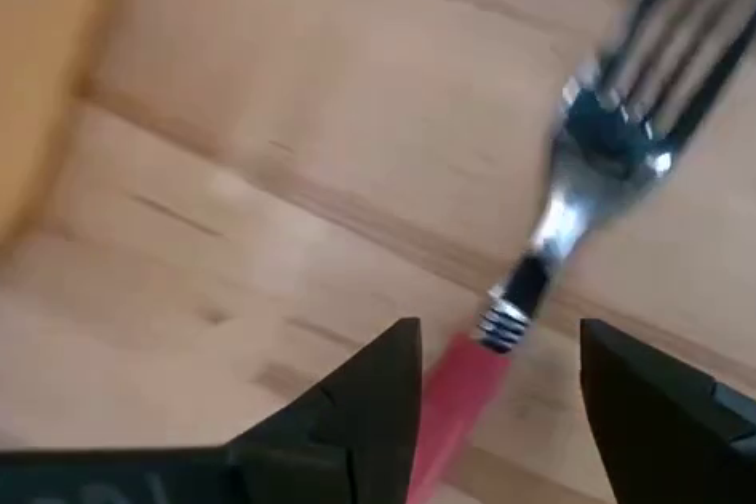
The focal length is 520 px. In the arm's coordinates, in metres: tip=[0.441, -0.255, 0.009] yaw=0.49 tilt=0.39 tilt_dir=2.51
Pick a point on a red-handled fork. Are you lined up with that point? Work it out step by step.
Red-handled fork: at (464, 389)
Where the gripper would land: (509, 331)
Error right in the image ≈ -0.011 m
Error up in the image ≈ -0.014 m
Image right, in the arm's axes = (cos(yaw), sin(yaw)) = (cos(0.49), sin(0.49)) = (0.882, 0.471)
Image up, in the arm's axes = (-sin(yaw), cos(yaw)) = (-0.471, 0.882)
Move = error right · image right + error up · image up = -0.011 · (0.882, 0.471) + (-0.014) · (-0.471, 0.882) = (-0.003, -0.018) m
Target = tip + move = (0.441, -0.255) + (-0.003, -0.018) = (0.438, -0.273) m
Distance to move = √((-0.003)² + (-0.018)²) = 0.018 m
Lined up (within 0.02 m)? 0.018 < 0.02, so yes
